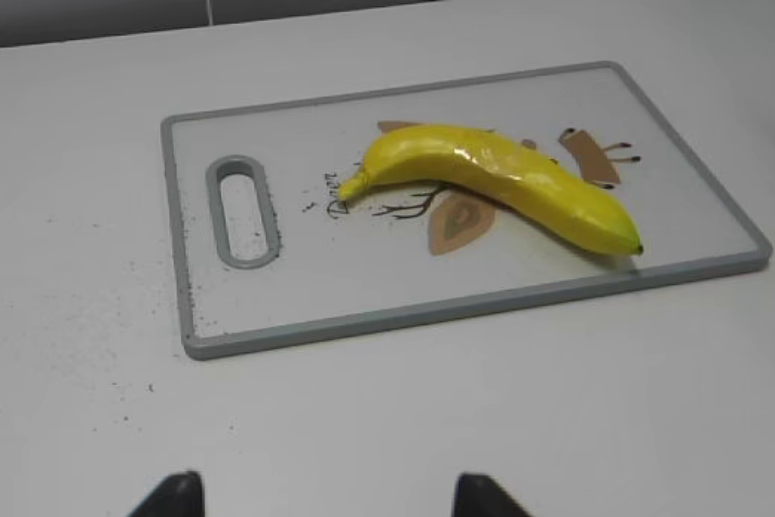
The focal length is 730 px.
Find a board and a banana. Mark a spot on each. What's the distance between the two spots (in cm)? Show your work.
Board: at (282, 329), depth ≈ 41.8 cm
Banana: at (496, 170), depth ≈ 45.8 cm
Difference across the image ≈ 16.6 cm
Depth difference = 45.8 − 41.8 = 4.0 cm
Straight-line distance = √(difference across the image² + depth difference²) = √(16.6² + 4.0²) = 17.1 cm
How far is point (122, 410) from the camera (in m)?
0.398
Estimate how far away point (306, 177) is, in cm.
50.7
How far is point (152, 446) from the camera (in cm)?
38.3
